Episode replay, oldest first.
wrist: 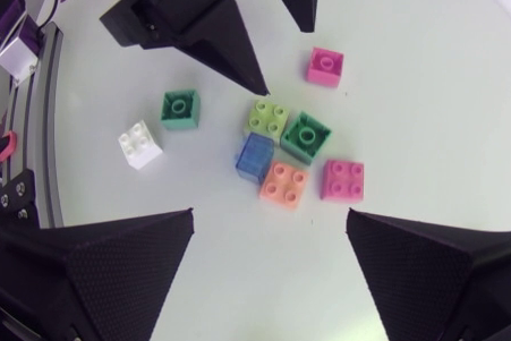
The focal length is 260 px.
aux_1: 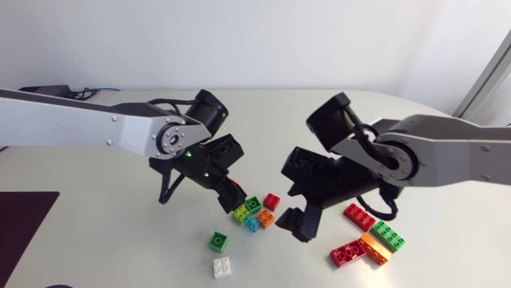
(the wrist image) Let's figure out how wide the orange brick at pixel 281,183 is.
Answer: 3.1 cm
